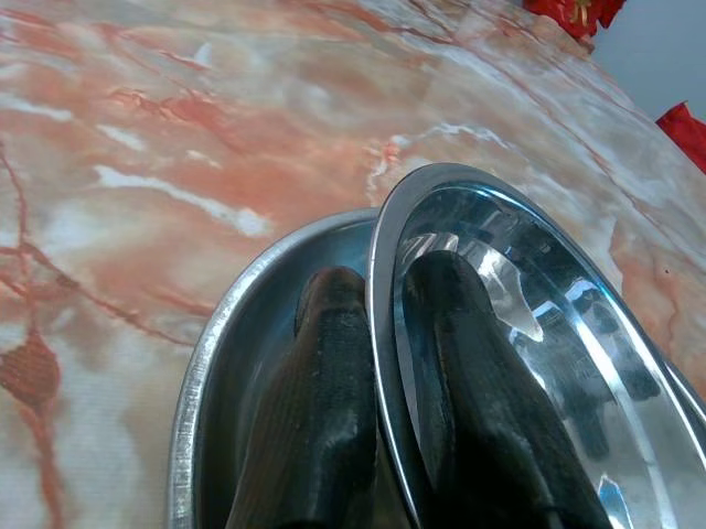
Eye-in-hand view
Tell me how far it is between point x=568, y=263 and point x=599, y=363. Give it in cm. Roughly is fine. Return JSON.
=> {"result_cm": 4}
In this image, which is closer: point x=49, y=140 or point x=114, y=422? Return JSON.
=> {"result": "point x=114, y=422"}
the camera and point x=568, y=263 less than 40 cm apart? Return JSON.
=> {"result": true}
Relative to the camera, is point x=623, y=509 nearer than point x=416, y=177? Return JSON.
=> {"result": false}
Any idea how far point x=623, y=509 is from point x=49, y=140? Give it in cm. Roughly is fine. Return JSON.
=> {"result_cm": 26}
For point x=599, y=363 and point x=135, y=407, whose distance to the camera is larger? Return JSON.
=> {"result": "point x=599, y=363"}
